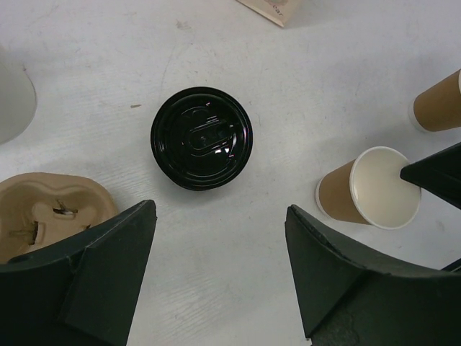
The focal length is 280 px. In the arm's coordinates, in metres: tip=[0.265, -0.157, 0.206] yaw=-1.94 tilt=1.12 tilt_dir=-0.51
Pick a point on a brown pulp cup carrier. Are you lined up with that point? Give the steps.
Brown pulp cup carrier: at (47, 208)
Where the gripper would land if it went straight down: (180, 224)
Gap right in the picture: about -0.131 m
Gap up in the picture: about 0.011 m
Picture right, in the arm's axes = (cos(yaw), sin(yaw)) = (cos(-1.94), sin(-1.94)) = (-0.361, -0.933)
Picture up, in the arm's axes = (-sin(yaw), cos(yaw)) = (0.933, -0.361)
Move = gap right * picture right + gap up * picture up = -0.131 * (-0.361, -0.933) + 0.011 * (0.933, -0.361) = (0.058, 0.118) m
Target = tip + move = (0.265, -0.157) + (0.058, 0.118) = (0.323, -0.039) m
Distance to move = sqrt(0.058^2 + 0.118^2) = 0.131 m
Lined up (within 0.02 m)? 0.131 >= 0.02, so no
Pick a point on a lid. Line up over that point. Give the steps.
Lid: at (202, 133)
Where the gripper would land if it went straight down: (180, 224)
Gap right in the picture: about 0.008 m
Gap up in the picture: about 0.081 m
Picture right, in the arm's axes = (cos(yaw), sin(yaw)) = (cos(-1.94), sin(-1.94)) = (-0.361, -0.933)
Picture up, in the arm's axes = (-sin(yaw), cos(yaw)) = (0.933, -0.361)
Move = gap right * picture right + gap up * picture up = 0.008 * (-0.361, -0.933) + 0.081 * (0.933, -0.361) = (0.073, -0.037) m
Target = tip + move = (0.265, -0.157) + (0.073, -0.037) = (0.338, -0.194) m
Distance to move = sqrt(0.073^2 + (-0.037)^2) = 0.082 m
Lined up before the move (within 0.02 m)? 0.082 >= 0.02, so no
